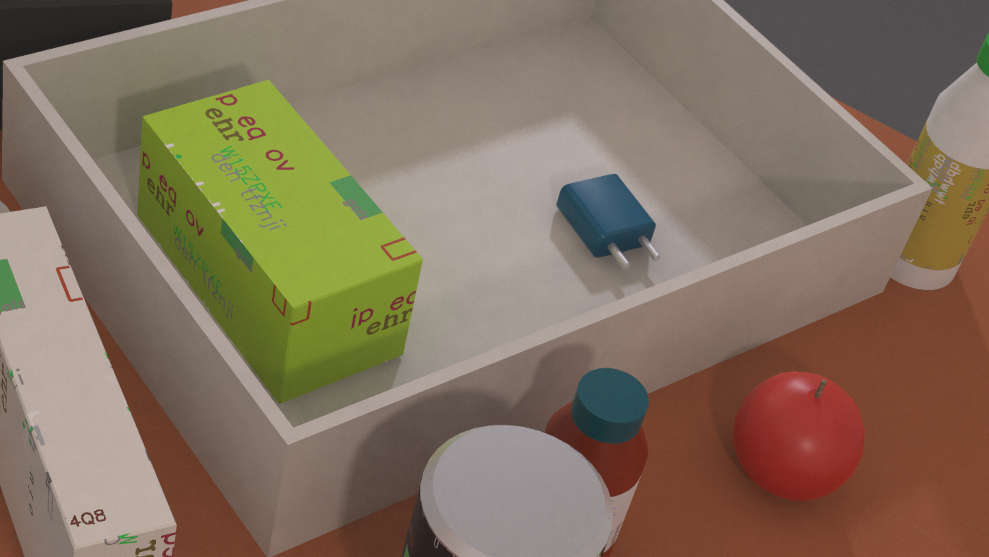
[request] What's the depth to the box seen at (276, 239)? Report lengths in centimetres.
[reply] 82.0
[request] If you stretched a string from the point at (42, 232) straight to the charger seen at (607, 217), how long would it be? Report lengths in centimetres.
[reply] 30.6
[request] Find the distance between the charger seen at (607, 217) and the camera. Report lengths in centimetres.
[reply] 94.6
[request] What's the z-distance of the point at (592, 506) from the camera? Report lengths in centimetres.
[reply] 68.8
[request] Along the viewing direction, how far away is the point at (552, 18)? Report lengths in centimetres.
[reply] 107.8
